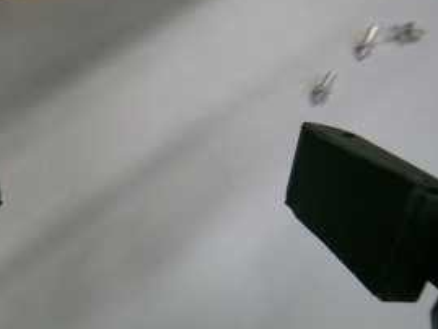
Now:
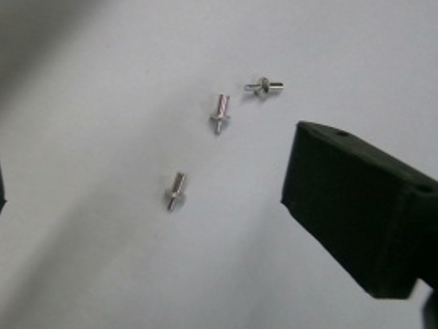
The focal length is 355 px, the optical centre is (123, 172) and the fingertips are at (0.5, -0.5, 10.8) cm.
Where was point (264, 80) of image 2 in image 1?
[409, 24]
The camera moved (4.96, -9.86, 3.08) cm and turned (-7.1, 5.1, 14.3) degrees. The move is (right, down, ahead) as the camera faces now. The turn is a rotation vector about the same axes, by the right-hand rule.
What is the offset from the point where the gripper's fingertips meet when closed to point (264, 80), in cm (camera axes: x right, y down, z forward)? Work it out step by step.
Match in image 1: (409, 24)
Lens distortion: small
Corrected for the turn = (409, 24) rotated by (7.1, -5.1, -14.3) degrees = (329, -84)
Parallax in y = -84 − 80 = -164 px
Pixels from centre = -84 − 172 = -256 px
Depth = (focal length × move down − pixels from centre × move ahead) / parallax = (355 × (-9.86) − (-256) × 3.08) / (-164) = (-3500.3 − (-788.48)) / (-164) = -2711.82 / (-164) = 16.5 cm
Right of the camera = (x − centre x) × depth / focal length = (264 − 123) × 16.5 / 355 = 6.6 cm
Down from the camera = (y − centre y) × depth / focal length = (80 − 172) × 16.5 / 355 = -4.3 cm
Offset = (right, down, depth) − fingertips = (6.6, -4.3, 16.5) − (0.5, -0.5, 10.8) = (6.1, -3.8, 5.7) cm
If I closed now, would that point be between the fingertips? no
